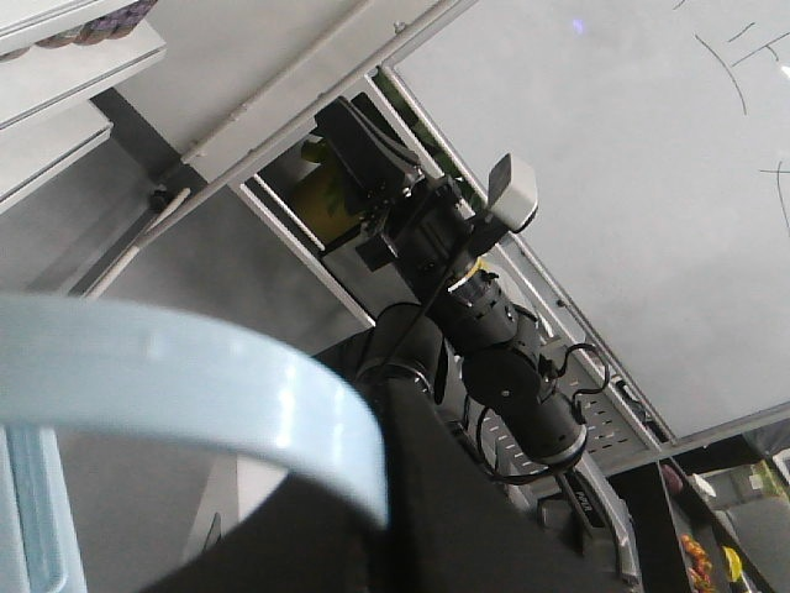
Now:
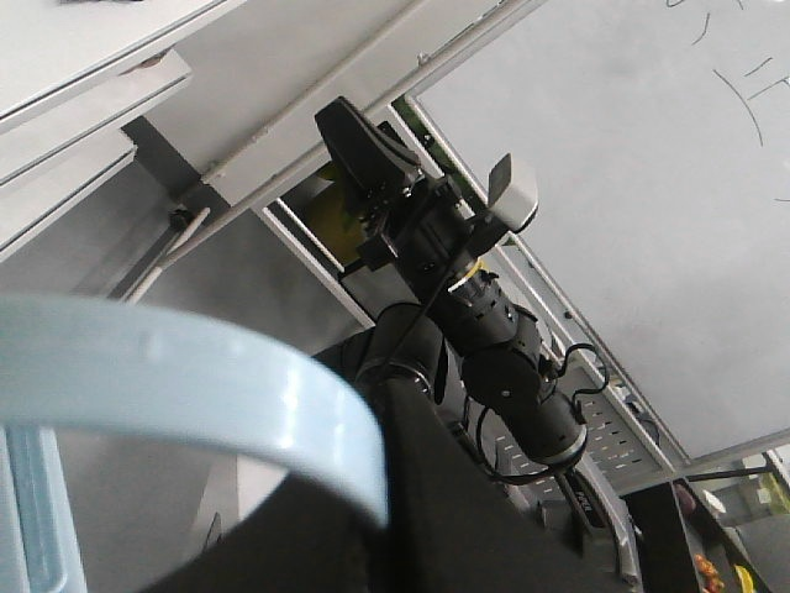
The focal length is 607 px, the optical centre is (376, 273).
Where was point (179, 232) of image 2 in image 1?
[158, 213]
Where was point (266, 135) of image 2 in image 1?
[245, 112]
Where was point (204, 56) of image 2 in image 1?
[180, 30]
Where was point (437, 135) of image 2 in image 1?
[416, 107]
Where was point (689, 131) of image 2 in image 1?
[672, 100]
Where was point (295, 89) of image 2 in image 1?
[274, 64]
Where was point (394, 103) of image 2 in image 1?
[373, 75]
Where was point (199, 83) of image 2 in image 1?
[176, 59]
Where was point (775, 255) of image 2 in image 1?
[760, 227]
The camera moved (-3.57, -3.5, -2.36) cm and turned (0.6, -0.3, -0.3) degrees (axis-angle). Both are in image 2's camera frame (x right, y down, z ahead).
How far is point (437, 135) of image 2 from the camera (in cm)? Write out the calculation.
Same point in image 1: (416, 107)
Lens distortion: small
With the camera's turn undone = (416, 107) rotated by (-0.6, 0.3, 0.3) degrees = (420, 114)
Parallax in y = 114 − 135 = -21 px
Pixels from centre = 114 − 273 = -159 px
Depth = (focal length × move down − pixels from centre × move ahead) / parallax = (607 × (-3.5) − (-159) × (-2.36)) / (-21) = (-2124.5 − 375.24) / (-21) = -2499.74 / (-21) = 119.0 cm
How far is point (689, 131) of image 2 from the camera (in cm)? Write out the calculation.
Same point in image 1: (672, 100)
Lens distortion: small
With the camera's turn undone = (672, 100) rotated by (-0.6, 0.3, 0.3) degrees = (676, 108)
Parallax in y = 108 − 131 = -23 px
Pixels from centre = 108 − 273 = -165 px
Depth = (focal length × move down − pixels from centre × move ahead) / parallax = (607 × (-3.5) − (-165) × (-2.36)) / (-23) = (-2124.5 − 389.4) / (-23) = -2513.9 / (-23) = 109.3 cm
